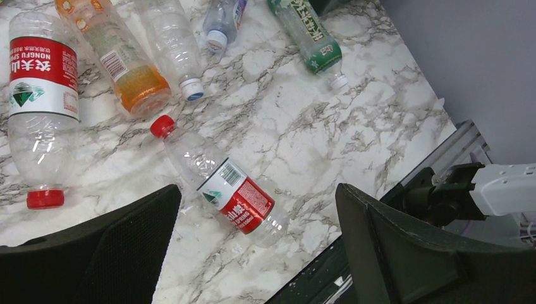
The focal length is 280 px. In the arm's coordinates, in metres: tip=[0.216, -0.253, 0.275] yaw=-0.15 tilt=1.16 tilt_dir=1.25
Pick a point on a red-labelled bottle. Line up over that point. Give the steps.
Red-labelled bottle: pixel (211, 172)
Where the gripper would land: (197, 212)
Offset right in the picture ~ 0.007 m
Offset up in the picture ~ 0.048 m
Picture right, in the arm's axes = (cos(yaw), sin(yaw)) = (cos(-0.15), sin(-0.15)) = (0.989, -0.149)
Picture up, in the arm's axes = (-sin(yaw), cos(yaw)) = (0.149, 0.989)
Move = offset right * picture right + offset up * picture up = 0.007 * (0.989, -0.149) + 0.048 * (0.149, 0.989) = (0.014, 0.046) m
Target = tip + move = (0.216, -0.253) + (0.014, 0.046) = (0.230, -0.207) m
Length of the move = sqrt(0.014**2 + 0.046**2) = 0.048 m
Lined up before moving (within 0.02 m)? 0.048 >= 0.02, so no
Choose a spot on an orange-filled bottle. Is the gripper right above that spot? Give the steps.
Orange-filled bottle: pixel (90, 16)
Where the gripper would land: (197, 212)
Offset right in the picture ~ -0.153 m
Offset up in the picture ~ 0.234 m
Picture right, in the arm's axes = (cos(yaw), sin(yaw)) = (cos(-0.15), sin(-0.15)) = (0.989, -0.149)
Picture up, in the arm's axes = (-sin(yaw), cos(yaw)) = (0.149, 0.989)
Move = offset right * picture right + offset up * picture up = -0.153 * (0.989, -0.149) + 0.234 * (0.149, 0.989) = (-0.116, 0.254) m
Target = tip + move = (0.216, -0.253) + (-0.116, 0.254) = (0.100, 0.001) m
Length of the move = sqrt((-0.116)**2 + 0.254**2) = 0.279 m
Lined up (within 0.02 m)? 0.279 >= 0.02, so no
